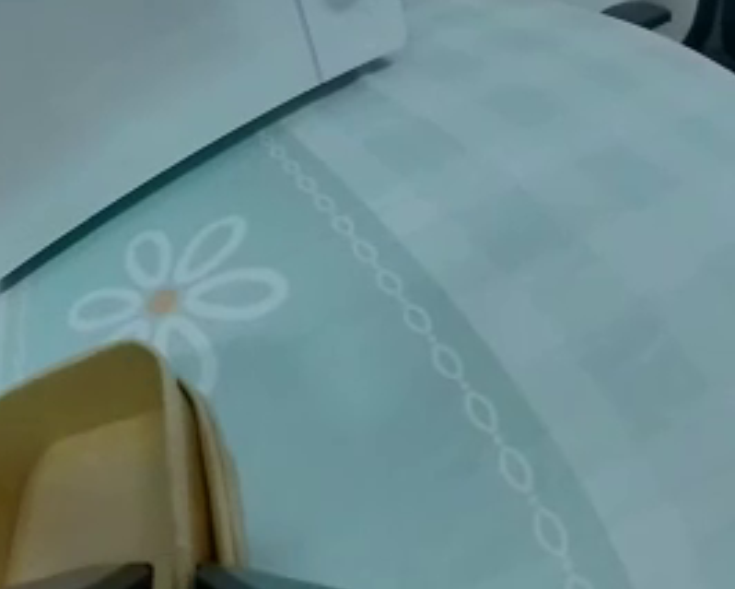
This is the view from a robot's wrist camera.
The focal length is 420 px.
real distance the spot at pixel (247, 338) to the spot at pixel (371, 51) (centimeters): 28.7
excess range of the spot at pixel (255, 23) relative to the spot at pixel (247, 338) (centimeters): 7.3
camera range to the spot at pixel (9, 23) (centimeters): 18.0
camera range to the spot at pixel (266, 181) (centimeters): 30.5
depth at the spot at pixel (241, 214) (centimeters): 28.5
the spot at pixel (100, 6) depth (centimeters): 21.5
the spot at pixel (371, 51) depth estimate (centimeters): 36.6
